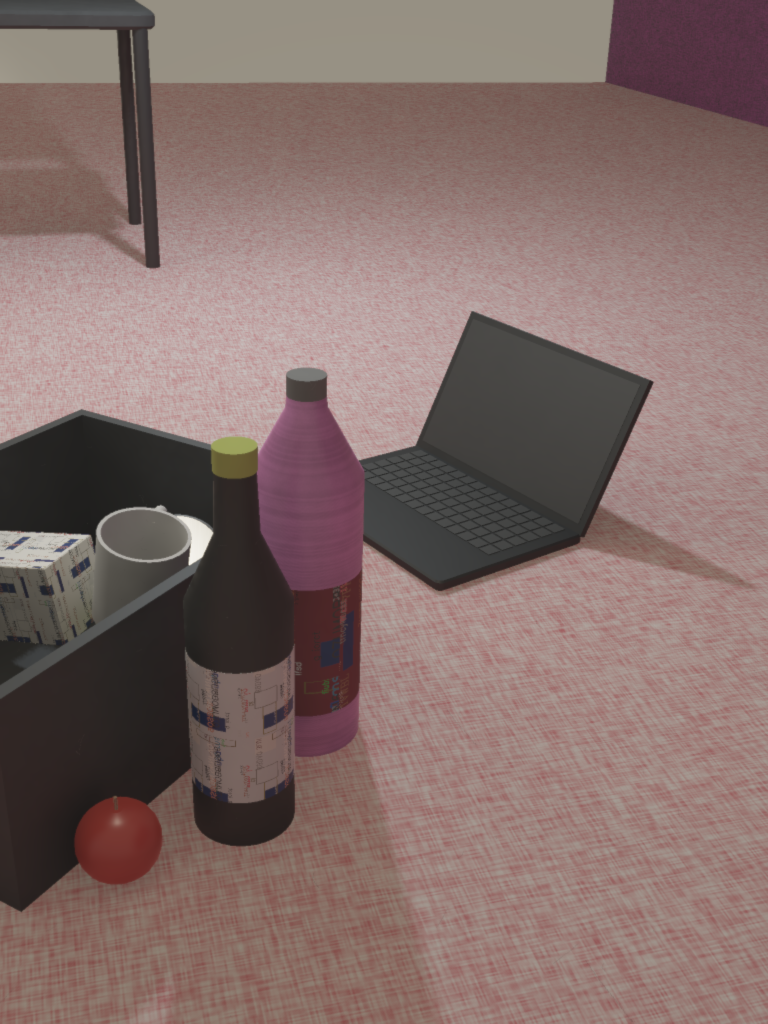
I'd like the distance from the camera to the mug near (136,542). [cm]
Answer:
100 cm
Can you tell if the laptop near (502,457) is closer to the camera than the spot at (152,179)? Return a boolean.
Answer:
true
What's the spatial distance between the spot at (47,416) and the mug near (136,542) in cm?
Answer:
68 cm
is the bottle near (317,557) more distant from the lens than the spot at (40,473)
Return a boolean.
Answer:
false
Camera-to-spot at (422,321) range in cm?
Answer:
205 cm
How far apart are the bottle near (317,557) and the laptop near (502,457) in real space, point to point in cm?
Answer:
57 cm
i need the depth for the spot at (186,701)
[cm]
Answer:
92 cm
